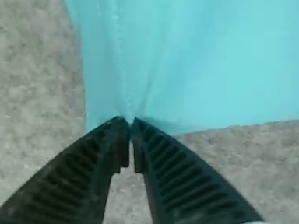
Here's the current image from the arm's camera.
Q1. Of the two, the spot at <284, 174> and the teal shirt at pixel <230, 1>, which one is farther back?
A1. The spot at <284, 174>

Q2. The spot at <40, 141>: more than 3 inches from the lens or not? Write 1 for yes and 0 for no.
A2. 1

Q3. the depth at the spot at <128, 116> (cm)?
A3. 12.9 centimetres

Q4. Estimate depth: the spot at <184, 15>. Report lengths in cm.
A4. 10.8 centimetres

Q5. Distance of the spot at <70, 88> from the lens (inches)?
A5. 5.1 inches

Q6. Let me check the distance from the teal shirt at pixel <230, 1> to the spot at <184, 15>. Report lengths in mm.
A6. 14 millimetres

